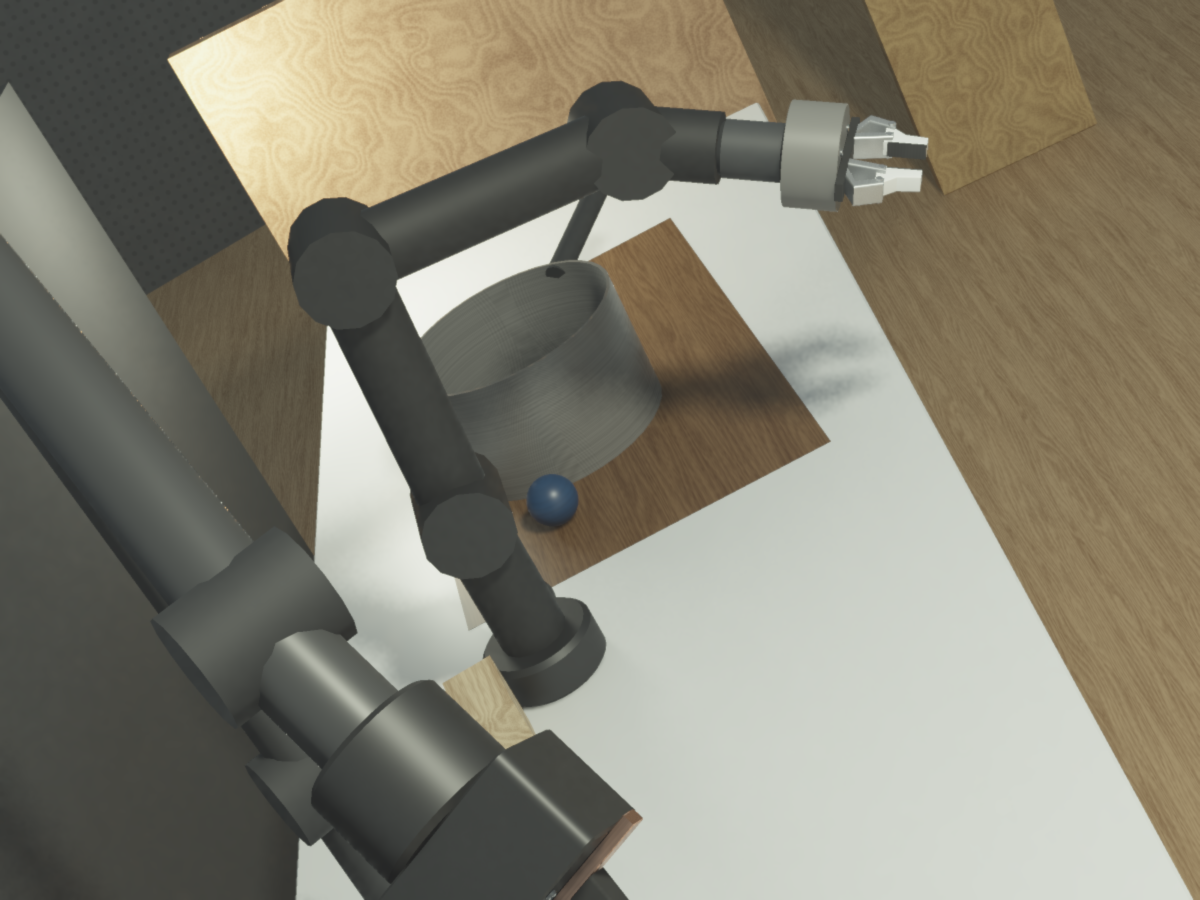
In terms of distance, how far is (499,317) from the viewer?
1.806 metres

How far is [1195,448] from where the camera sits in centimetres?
244.1

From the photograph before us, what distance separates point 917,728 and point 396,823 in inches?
20.51

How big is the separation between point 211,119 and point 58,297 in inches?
11.40

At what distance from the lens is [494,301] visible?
1.799 metres

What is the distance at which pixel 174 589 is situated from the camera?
842 mm

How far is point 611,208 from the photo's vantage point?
83.98 inches

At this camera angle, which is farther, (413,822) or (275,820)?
(275,820)

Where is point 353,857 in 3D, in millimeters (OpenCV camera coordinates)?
(-141, 232, 1132)

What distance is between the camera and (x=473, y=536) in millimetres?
1358

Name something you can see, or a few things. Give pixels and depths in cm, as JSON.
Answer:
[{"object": "ball", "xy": [552, 500], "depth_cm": 159.8}]

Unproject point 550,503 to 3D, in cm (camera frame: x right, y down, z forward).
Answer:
(-4.0, 4.3, 159.8)

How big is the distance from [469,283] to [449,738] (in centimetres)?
137.3

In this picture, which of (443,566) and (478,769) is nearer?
(478,769)

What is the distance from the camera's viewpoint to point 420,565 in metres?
1.675

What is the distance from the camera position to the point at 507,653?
4.692 ft

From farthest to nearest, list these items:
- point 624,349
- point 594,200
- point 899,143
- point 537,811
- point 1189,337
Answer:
point 1189,337 → point 594,200 → point 624,349 → point 899,143 → point 537,811

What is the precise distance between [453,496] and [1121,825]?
494 mm
